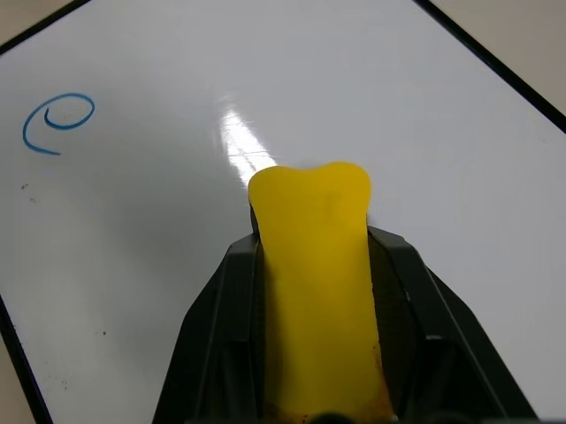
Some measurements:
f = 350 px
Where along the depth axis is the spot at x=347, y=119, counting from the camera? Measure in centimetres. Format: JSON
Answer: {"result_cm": 13.0}
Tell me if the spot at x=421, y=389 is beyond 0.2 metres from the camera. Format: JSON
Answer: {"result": false}
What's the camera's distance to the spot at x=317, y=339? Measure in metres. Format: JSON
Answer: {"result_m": 0.083}
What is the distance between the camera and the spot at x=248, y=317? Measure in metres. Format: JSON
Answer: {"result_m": 0.064}
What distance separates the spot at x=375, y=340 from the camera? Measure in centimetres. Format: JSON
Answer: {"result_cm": 8.2}
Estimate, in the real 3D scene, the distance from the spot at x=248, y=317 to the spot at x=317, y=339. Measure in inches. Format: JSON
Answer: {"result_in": 1.0}
